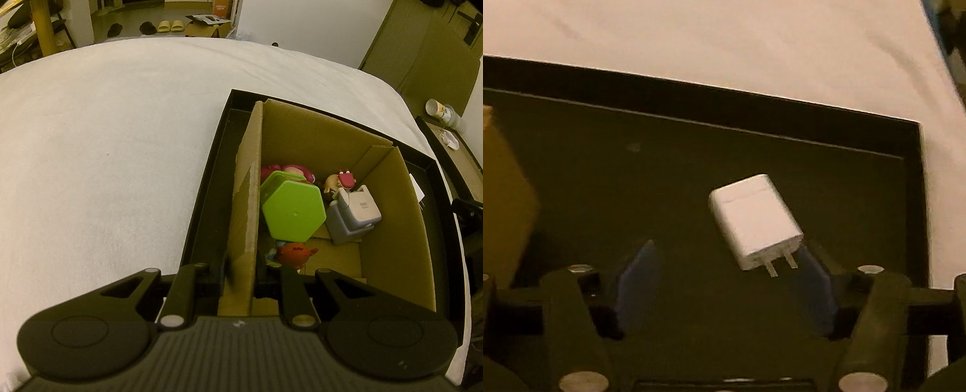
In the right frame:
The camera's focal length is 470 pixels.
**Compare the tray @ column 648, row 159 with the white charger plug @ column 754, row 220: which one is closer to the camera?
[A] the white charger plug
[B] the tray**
[A] the white charger plug

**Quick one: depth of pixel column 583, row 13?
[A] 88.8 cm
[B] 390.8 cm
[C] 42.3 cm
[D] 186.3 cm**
[C] 42.3 cm

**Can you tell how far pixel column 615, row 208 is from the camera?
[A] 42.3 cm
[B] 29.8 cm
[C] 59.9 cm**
[B] 29.8 cm

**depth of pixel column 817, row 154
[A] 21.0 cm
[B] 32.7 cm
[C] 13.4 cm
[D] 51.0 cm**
[B] 32.7 cm

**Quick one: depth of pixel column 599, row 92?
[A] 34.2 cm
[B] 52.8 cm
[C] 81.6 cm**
[A] 34.2 cm

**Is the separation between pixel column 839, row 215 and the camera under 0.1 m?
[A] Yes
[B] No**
[B] No

